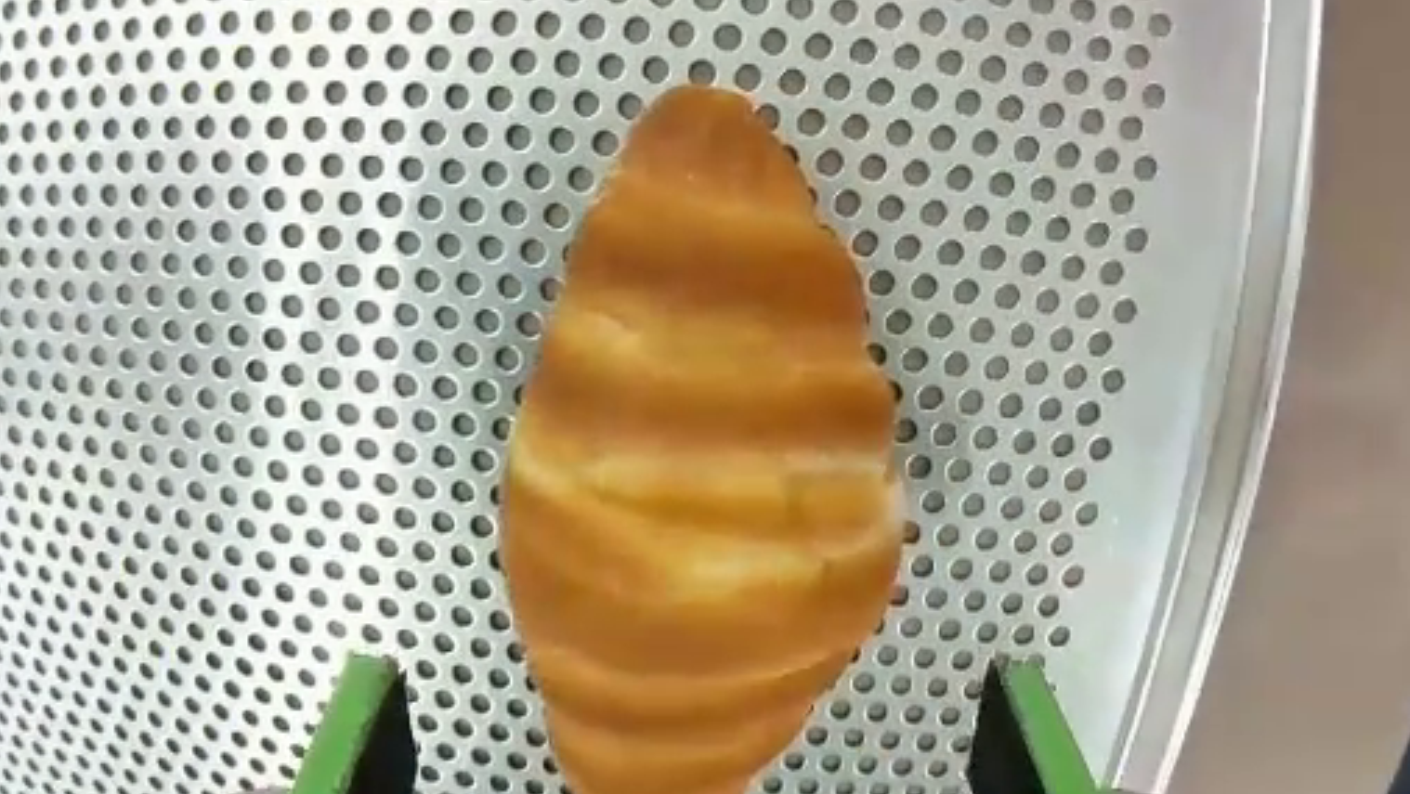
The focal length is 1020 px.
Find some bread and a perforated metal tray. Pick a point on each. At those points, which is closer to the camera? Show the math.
Bread: at (703, 522), depth ~ 14.9 cm
Perforated metal tray: at (132, 268), depth ~ 19.0 cm
Depths: 14.9 < 19.0
Closer to the camera: bread
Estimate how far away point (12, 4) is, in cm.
17.8
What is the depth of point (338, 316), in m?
0.192
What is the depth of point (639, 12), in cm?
17.5
